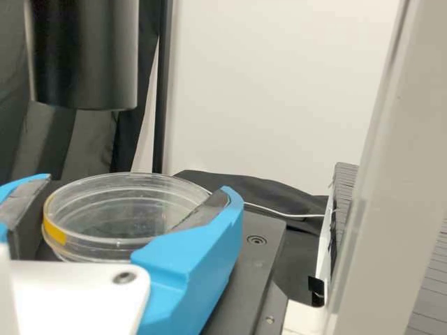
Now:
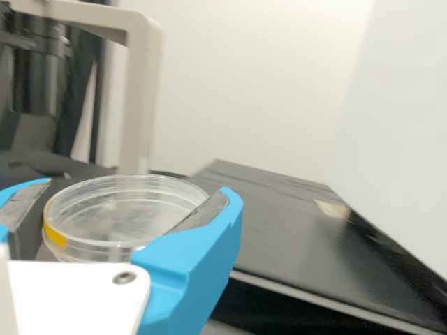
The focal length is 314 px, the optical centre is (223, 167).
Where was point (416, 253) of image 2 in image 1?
out of view
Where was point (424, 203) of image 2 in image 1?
out of view
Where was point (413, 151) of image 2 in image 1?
out of view
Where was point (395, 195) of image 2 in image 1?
out of view
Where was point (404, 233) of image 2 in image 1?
out of view
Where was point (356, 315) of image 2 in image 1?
out of view
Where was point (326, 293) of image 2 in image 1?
out of view
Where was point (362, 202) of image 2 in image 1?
out of view
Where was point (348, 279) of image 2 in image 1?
out of view
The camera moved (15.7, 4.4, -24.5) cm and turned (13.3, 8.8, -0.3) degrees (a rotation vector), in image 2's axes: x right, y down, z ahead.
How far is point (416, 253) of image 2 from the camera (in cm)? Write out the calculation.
Same point in image 1: out of view, so can't triangulate
Estimated depth ≈ 33.1 cm
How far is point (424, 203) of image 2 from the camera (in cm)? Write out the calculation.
Same point in image 1: out of view, so can't triangulate
Estimated depth ≈ 33.1 cm
